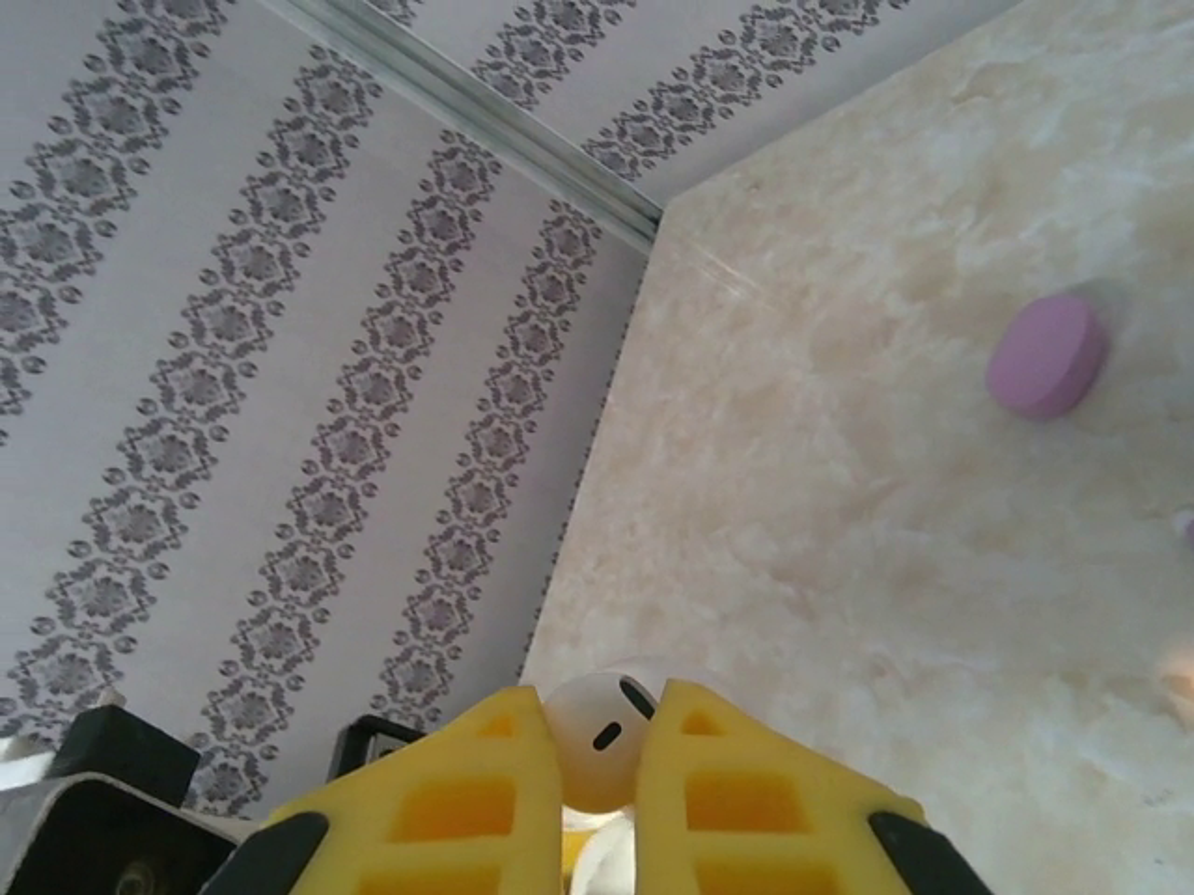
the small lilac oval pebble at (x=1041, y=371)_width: 5 centimetres
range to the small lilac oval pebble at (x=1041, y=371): 34 centimetres
